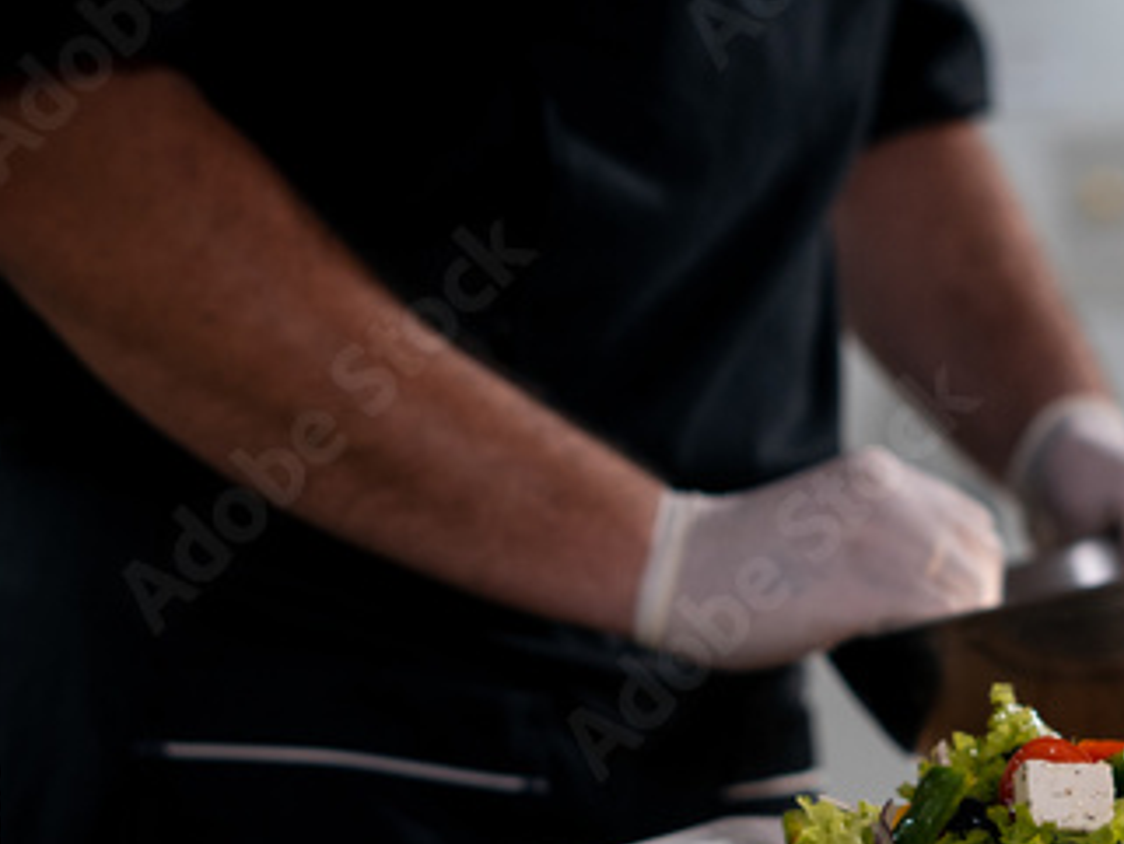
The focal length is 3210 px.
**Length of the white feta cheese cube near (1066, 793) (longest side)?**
About 1.1 inches, I think.

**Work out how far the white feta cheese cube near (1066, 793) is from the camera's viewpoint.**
Roughly 35.5 inches.

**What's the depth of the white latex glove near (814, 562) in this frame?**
The white latex glove near (814, 562) sits about 48.3 inches away.

